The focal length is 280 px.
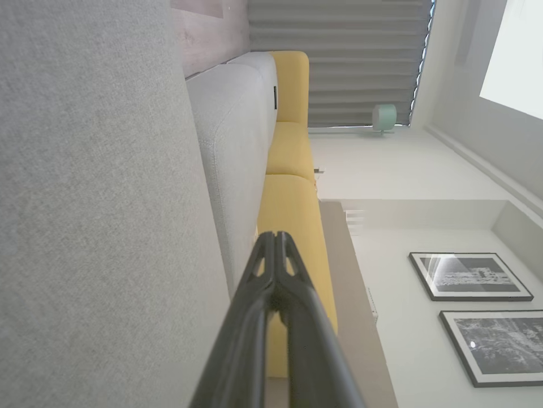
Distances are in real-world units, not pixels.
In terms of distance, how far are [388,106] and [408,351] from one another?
2681 mm

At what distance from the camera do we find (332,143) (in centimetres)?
320.1

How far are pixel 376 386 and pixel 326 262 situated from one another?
1.568ft

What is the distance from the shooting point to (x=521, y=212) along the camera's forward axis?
1872 millimetres

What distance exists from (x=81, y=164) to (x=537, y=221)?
2485 mm

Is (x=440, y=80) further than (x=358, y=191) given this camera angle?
Yes

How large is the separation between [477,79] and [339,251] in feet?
8.273

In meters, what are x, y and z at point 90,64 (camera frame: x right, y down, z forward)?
(-0.111, -0.085, 0.169)

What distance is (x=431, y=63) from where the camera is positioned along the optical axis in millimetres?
3217

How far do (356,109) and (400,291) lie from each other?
2.678m

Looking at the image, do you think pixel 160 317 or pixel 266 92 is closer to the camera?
pixel 160 317

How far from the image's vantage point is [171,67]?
301 mm

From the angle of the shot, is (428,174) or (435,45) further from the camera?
(435,45)

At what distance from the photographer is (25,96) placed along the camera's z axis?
126 mm

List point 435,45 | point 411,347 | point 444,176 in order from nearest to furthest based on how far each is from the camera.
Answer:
point 411,347, point 444,176, point 435,45

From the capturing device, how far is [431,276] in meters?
1.711

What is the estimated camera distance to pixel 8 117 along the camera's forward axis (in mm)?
119

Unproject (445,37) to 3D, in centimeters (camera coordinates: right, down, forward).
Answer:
(195.0, -186.8, 307.7)

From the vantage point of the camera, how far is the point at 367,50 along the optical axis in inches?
129.67

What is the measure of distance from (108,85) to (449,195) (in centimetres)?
244.7

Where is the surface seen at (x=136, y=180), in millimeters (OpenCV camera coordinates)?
(-105, -18, 214)

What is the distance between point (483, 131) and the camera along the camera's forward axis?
261.1 centimetres

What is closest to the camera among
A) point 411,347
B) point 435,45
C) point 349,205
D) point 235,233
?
point 235,233
